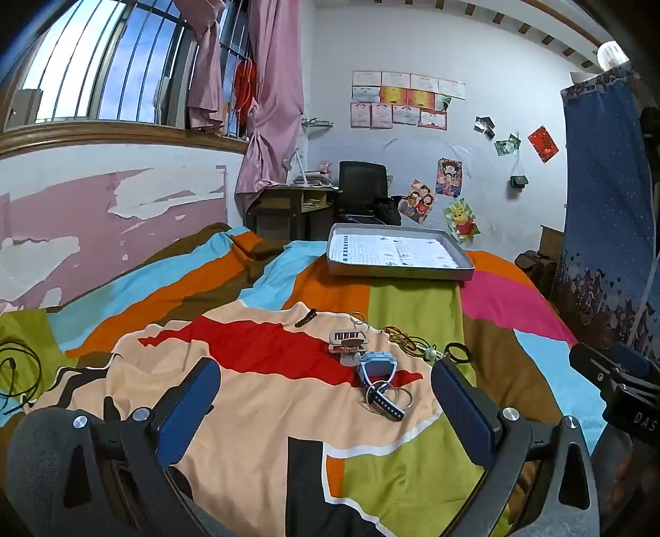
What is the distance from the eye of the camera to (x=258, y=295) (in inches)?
22.39

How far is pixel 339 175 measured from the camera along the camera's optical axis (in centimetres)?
227.9

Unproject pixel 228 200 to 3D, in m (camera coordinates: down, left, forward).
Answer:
(-0.493, 0.549, 1.291)

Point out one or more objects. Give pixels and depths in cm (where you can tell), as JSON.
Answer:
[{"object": "light blue watch", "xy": [378, 372], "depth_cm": 34.5}, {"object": "keychain", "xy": [406, 341], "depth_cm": 43.6}, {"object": "dark hair pin", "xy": [306, 318], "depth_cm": 46.7}, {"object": "grey flat tray", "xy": [400, 273], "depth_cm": 53.3}, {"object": "black hair tie", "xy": [458, 353]}]

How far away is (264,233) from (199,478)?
1493 mm

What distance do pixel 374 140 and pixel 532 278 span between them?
1.84 metres

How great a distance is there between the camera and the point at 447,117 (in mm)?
1836

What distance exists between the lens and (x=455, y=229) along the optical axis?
2.21 m

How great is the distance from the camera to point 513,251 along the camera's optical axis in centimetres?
208.1

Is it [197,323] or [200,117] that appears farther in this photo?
[200,117]

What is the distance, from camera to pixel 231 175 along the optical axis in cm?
126.5

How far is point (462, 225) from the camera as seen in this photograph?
2173mm

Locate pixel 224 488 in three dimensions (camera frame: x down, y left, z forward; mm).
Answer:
(180, 92, 162)

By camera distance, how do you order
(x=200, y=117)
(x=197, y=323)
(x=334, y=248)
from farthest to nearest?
(x=200, y=117) > (x=334, y=248) > (x=197, y=323)

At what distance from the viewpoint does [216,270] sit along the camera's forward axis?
0.86 meters

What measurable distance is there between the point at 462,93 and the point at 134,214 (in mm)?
2801

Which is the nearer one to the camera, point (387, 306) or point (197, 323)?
point (197, 323)

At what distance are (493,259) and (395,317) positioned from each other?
44.6 centimetres
